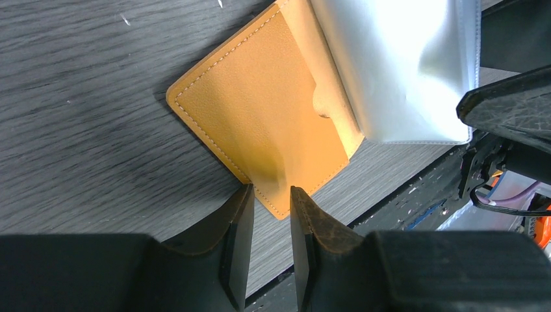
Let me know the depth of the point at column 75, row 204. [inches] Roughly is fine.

4 inches

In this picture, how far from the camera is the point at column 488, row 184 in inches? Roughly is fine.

15 inches

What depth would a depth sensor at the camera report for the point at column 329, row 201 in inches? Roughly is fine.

8 inches

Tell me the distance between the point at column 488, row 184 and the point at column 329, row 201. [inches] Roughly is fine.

13 inches

